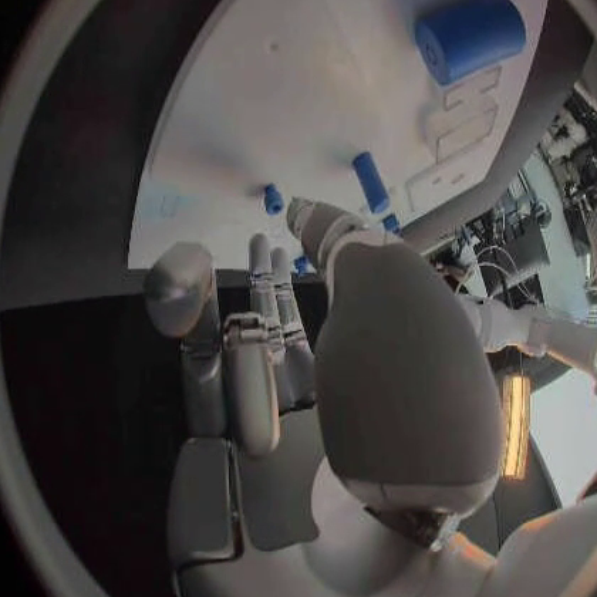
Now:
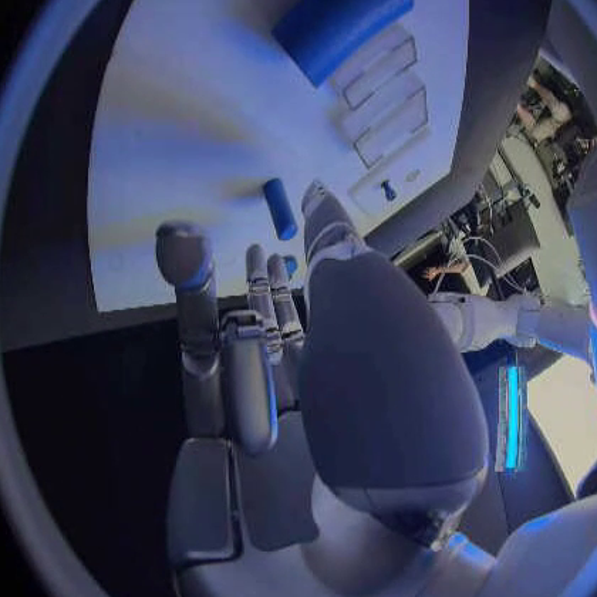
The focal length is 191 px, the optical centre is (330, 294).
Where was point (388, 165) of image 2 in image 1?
[448, 164]
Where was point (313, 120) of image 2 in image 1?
[409, 108]
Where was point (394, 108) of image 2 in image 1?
[471, 118]
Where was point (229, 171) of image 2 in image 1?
[328, 132]
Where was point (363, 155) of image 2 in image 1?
[438, 151]
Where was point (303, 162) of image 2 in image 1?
[386, 145]
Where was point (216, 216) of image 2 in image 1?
[295, 177]
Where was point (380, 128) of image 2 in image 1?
[456, 132]
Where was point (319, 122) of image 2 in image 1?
[412, 112]
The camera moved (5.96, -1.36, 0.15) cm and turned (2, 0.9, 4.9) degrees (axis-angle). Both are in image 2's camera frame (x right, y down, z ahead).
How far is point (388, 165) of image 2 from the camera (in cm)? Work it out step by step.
Same point in image 1: (448, 164)
Lens distortion: too large to triangulate
Depth ≈ 19.2 cm
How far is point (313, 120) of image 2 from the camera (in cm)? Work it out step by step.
Same point in image 1: (409, 108)
Lens distortion: too large to triangulate
Depth ≈ 11.2 cm
